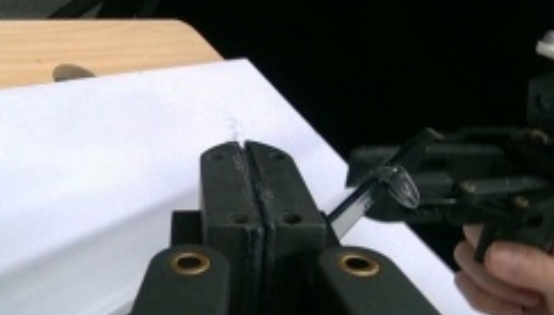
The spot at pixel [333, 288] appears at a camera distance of 2.7 inches.
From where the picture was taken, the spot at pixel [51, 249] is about 10.3 inches away.
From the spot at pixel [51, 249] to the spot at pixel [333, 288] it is 9.4 inches.
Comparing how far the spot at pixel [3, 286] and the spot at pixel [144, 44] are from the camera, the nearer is the spot at pixel [3, 286].
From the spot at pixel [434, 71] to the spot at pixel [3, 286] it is 44.4 inches.
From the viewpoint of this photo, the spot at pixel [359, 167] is 11.0 inches away.
